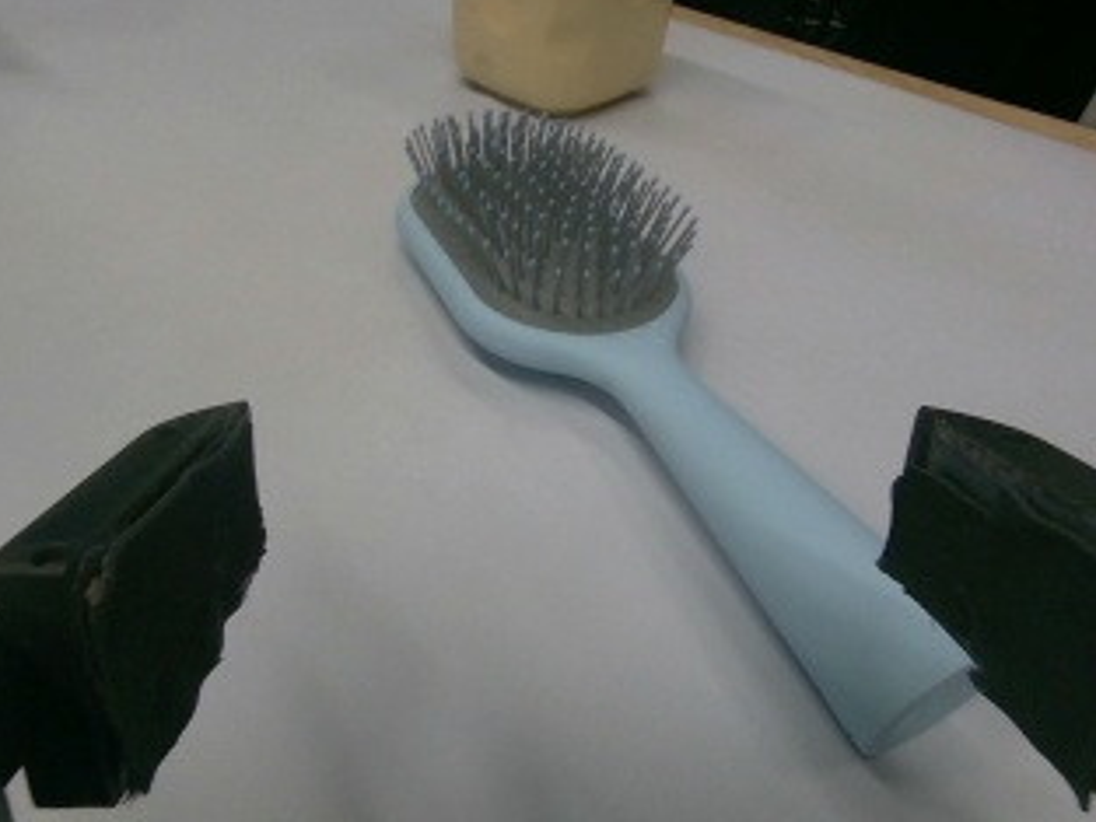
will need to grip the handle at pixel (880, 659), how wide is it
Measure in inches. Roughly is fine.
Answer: Roughly 1 inch.
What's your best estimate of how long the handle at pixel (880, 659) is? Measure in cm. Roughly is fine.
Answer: Maybe 11 centimetres.
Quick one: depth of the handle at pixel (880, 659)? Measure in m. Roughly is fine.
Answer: 0.13 metres from the camera.
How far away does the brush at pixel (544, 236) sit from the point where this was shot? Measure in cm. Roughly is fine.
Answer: Around 22 centimetres.
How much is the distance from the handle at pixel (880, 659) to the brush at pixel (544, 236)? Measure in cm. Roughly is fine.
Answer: I'd say 14 centimetres.
